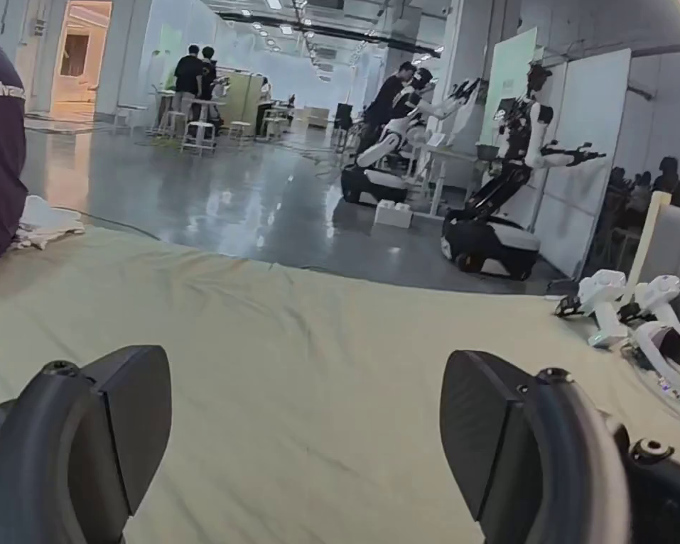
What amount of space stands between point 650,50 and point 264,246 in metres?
7.749

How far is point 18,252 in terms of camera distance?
725mm

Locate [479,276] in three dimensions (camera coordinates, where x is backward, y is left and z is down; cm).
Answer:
(-273.6, -97.0, 5.9)

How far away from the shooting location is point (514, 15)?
496.3 centimetres

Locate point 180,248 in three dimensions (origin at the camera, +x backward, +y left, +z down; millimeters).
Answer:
(-991, 410, -51)

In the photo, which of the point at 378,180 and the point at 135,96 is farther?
the point at 135,96

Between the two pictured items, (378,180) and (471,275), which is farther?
(378,180)

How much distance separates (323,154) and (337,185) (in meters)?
1.682

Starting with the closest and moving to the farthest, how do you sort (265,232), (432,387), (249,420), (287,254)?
1. (249,420)
2. (432,387)
3. (287,254)
4. (265,232)

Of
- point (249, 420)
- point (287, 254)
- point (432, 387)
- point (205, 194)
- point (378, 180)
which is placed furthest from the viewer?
point (378, 180)

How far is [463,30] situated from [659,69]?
14.282 ft

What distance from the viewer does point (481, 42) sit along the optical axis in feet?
16.793

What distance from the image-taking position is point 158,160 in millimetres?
4252

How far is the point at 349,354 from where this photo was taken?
72.5 cm

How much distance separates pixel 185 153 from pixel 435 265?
3.796 meters

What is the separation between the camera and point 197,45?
618.3 centimetres

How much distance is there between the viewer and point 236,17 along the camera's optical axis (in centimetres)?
604.3

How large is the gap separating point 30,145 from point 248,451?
514.0 centimetres

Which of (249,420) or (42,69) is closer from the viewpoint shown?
(249,420)

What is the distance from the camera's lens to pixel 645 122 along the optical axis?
6.048 m

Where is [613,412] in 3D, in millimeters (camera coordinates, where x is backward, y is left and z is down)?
(-636, -510, 293)

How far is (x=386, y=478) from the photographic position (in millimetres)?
473

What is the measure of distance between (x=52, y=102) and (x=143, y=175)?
13.204 ft
